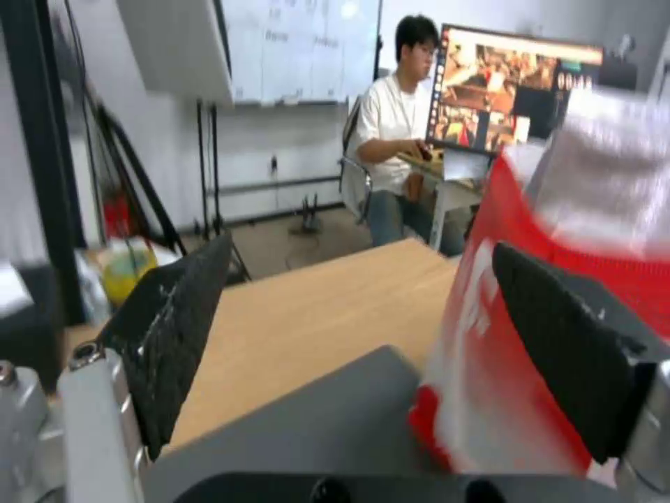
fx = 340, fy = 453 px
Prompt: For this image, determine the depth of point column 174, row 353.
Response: Approx. 0.092 meters.

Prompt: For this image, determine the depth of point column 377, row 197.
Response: Approx. 1.951 meters.

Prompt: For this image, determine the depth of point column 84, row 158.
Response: Approx. 1.387 meters.

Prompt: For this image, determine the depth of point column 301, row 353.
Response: Approx. 0.539 meters.

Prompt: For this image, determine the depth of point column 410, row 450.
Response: Approx. 0.422 meters.

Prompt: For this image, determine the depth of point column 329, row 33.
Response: Approx. 2.833 meters.

